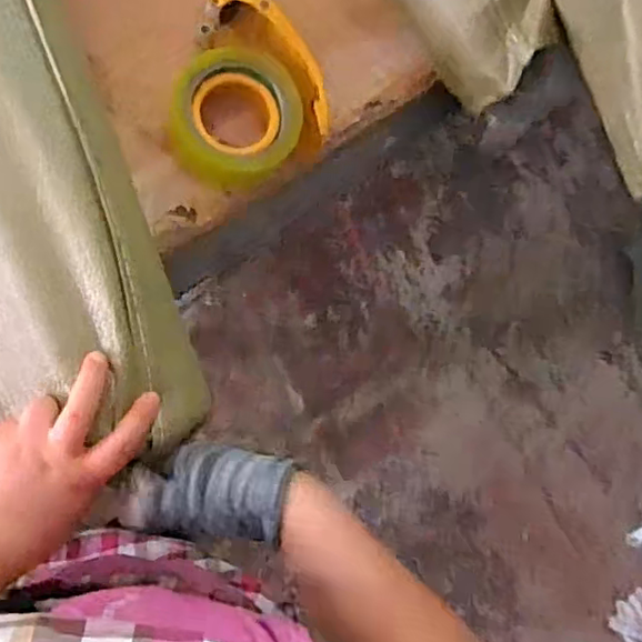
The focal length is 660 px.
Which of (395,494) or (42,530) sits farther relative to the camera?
(395,494)

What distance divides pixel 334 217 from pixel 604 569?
90.2cm

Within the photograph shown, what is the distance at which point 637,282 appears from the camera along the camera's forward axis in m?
1.540

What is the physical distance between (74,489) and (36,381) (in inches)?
3.10

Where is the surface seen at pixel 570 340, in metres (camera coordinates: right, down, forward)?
(0.503, 0.039, 1.490)

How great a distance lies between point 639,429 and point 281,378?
2.550 ft

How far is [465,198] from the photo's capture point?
56.36 inches

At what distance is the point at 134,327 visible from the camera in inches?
16.20

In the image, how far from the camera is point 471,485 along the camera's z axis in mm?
1395

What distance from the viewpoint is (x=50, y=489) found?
1.228 feet

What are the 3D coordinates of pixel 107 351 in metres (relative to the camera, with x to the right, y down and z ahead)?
(-0.139, 0.019, 0.406)

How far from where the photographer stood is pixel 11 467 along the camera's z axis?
37.5 cm

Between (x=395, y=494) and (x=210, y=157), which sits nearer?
(x=210, y=157)

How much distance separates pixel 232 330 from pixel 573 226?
0.756 meters

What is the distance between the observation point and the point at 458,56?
0.559m

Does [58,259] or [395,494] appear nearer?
[58,259]

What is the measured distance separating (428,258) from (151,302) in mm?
1036

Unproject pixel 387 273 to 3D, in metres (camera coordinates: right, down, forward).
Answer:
(0.120, -0.098, 1.383)

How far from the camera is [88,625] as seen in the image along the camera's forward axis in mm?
270

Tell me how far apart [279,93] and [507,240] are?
1018 millimetres

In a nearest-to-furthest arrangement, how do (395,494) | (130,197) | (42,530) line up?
1. (42,530)
2. (130,197)
3. (395,494)

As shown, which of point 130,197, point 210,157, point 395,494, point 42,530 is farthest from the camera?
point 395,494

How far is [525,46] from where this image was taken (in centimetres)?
53.3
